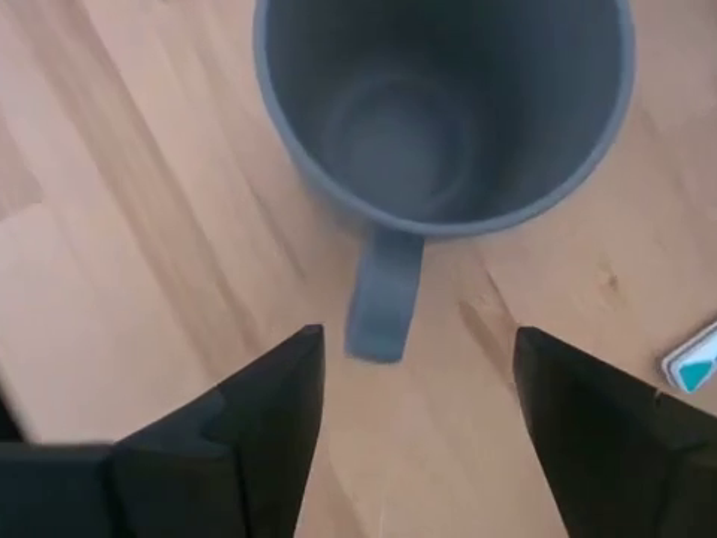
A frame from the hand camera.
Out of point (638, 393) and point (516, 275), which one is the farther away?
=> point (516, 275)
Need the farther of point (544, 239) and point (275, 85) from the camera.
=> point (544, 239)
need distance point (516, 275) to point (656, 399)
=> 12.5 cm
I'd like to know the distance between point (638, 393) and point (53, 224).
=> 20.1 cm
